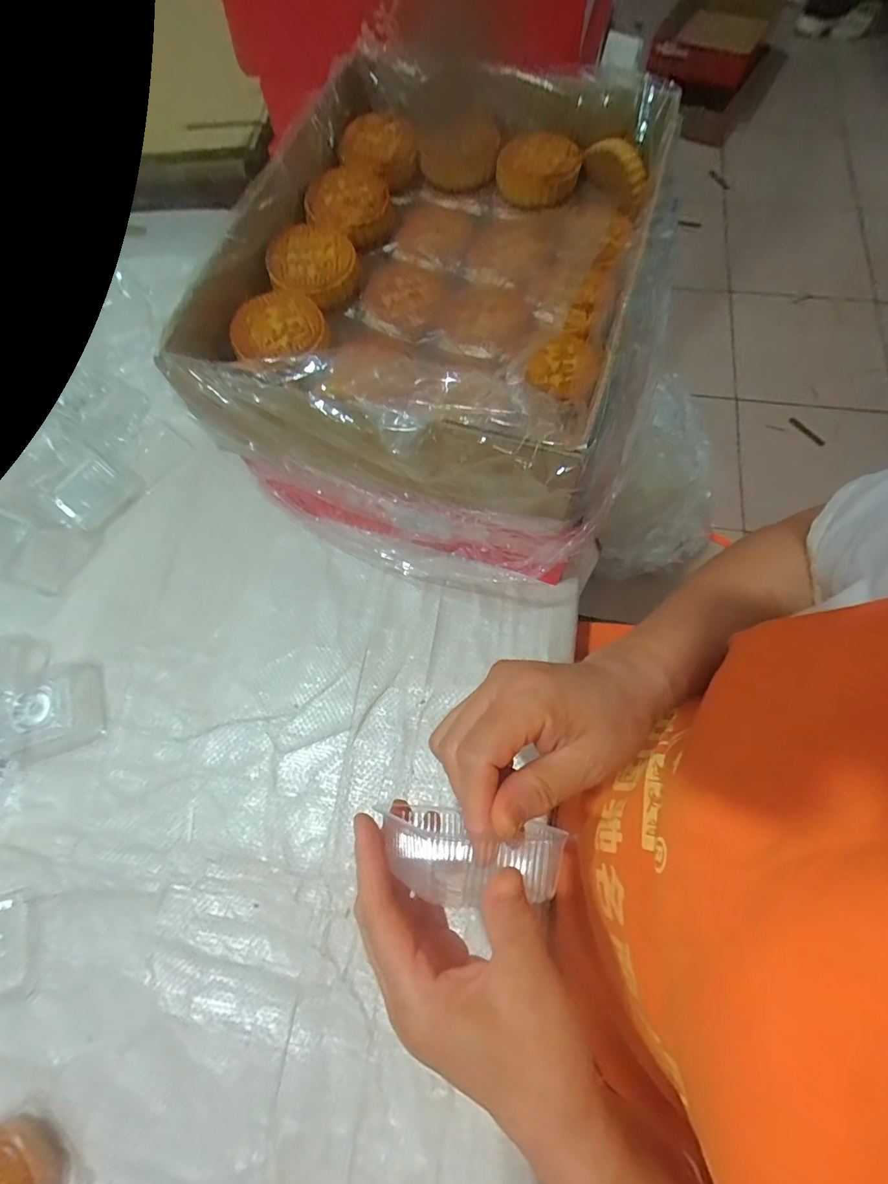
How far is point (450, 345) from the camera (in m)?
0.344
